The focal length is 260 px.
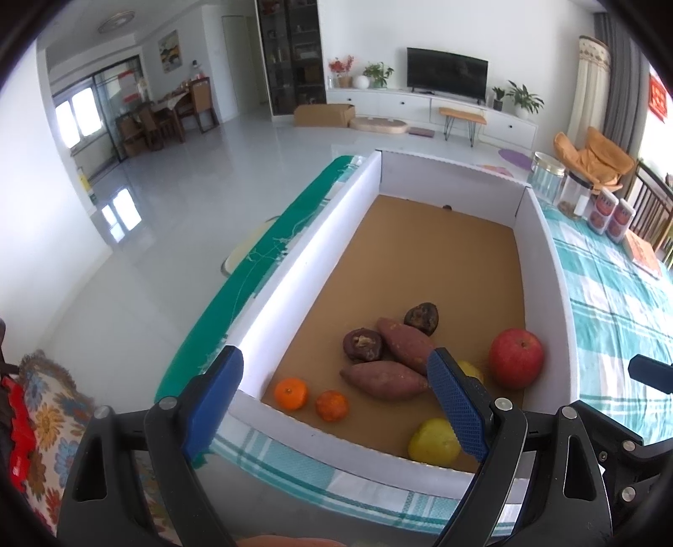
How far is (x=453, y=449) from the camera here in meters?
0.175

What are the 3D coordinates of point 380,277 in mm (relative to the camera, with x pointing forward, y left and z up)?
(360, -66, 1)

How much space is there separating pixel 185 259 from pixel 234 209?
0.496 meters

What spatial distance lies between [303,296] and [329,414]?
135 millimetres

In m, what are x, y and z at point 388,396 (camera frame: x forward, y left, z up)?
(0.231, -0.054, -0.116)

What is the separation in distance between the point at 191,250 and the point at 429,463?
5.247 ft

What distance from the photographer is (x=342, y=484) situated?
0.192 meters

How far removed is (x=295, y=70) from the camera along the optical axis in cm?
234.0

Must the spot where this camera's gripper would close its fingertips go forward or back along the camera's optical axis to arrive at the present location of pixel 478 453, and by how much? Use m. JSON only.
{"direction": "back", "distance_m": 0.074}

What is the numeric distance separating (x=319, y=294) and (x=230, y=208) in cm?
156.1

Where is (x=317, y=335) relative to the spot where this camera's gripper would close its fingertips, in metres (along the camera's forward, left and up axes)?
(0.176, 0.019, -0.033)

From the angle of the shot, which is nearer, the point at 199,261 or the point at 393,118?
the point at 199,261

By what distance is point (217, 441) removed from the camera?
224mm

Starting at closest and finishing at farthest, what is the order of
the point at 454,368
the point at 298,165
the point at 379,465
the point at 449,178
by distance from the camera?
1. the point at 454,368
2. the point at 379,465
3. the point at 449,178
4. the point at 298,165

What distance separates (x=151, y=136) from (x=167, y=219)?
2806 millimetres

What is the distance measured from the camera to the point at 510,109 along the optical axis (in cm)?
182.1

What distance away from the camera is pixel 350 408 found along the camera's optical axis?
0.245 m

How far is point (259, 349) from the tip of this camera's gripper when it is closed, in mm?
124

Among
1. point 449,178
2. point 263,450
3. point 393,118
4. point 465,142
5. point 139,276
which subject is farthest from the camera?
point 393,118

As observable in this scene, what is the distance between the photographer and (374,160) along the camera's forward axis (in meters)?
0.417

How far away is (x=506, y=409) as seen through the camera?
0.208ft

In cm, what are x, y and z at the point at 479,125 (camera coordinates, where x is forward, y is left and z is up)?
(204.8, -152.5, 159.4)

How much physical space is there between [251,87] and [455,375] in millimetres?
4966

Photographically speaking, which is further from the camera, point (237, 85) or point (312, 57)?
point (237, 85)

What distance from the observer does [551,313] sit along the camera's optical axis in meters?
0.217

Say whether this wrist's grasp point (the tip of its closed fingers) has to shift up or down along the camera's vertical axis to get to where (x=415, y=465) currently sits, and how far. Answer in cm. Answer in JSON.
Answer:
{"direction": "down", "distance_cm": 8.3}
